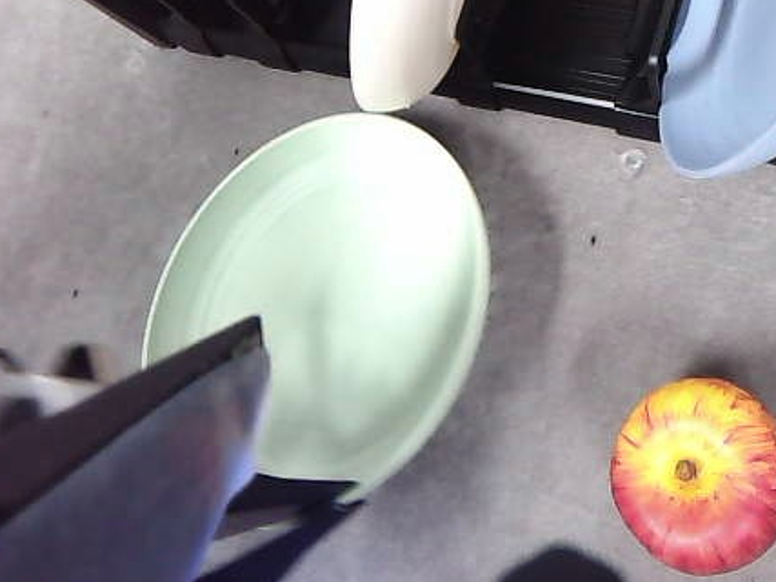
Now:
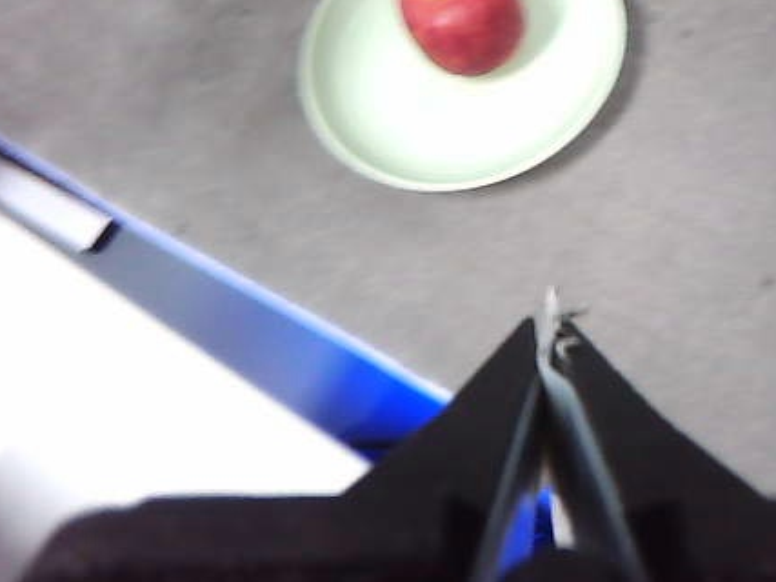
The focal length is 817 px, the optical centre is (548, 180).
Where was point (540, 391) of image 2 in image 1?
on the gripper
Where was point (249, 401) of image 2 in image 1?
out of view
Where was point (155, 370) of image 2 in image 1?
out of view
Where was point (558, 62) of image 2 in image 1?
[444, 309]
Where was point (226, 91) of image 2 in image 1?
hidden
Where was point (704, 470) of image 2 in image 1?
on the gripper
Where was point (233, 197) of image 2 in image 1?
hidden
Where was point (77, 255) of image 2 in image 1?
out of view
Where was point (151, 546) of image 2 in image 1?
on the gripper
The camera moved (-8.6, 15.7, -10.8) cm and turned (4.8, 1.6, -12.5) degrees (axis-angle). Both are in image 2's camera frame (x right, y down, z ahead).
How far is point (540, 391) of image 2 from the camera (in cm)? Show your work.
Match in image 1: it moves with the camera, so can't triangulate
Estimated depth ≈ 11.2 cm
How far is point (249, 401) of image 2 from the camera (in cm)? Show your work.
Match in image 1: out of view, so can't triangulate
Estimated depth ≈ 44.8 cm
